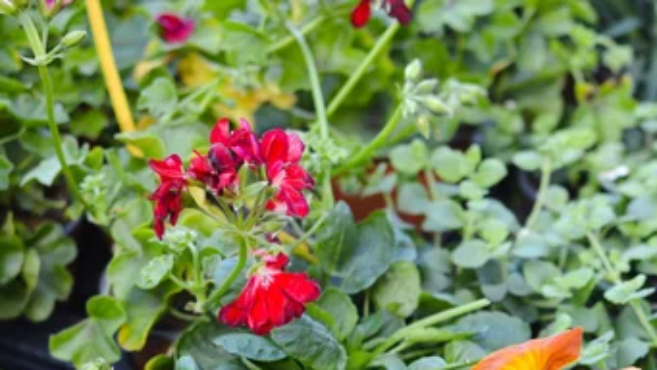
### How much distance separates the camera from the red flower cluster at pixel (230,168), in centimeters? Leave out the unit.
70.0

